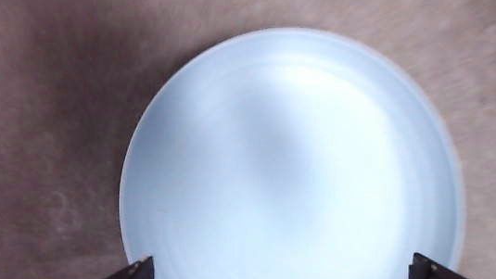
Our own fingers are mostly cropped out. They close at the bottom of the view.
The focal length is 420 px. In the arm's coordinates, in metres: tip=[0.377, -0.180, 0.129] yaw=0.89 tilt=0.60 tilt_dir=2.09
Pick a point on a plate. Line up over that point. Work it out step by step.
Plate: at (290, 167)
Where the gripper would land: (233, 269)
Error right in the picture ≈ 0.034 m
Error up in the picture ≈ 0.062 m
Picture right, in the arm's axes = (cos(yaw), sin(yaw)) = (cos(0.89), sin(0.89)) = (0.629, 0.777)
Picture up, in the arm's axes = (-sin(yaw), cos(yaw)) = (-0.777, 0.629)
Move = error right × picture right + error up × picture up = 0.034 × (0.629, 0.777) + 0.062 × (-0.777, 0.629) = (-0.027, 0.065) m
Goal = tip + move = (0.377, -0.180) + (-0.027, 0.065) = (0.350, -0.115) m
Length of the move = √((-0.027)² + 0.065²) = 0.070 m
Lined up to begin with (within 0.02 m)? 0.070 ≥ 0.02, so no
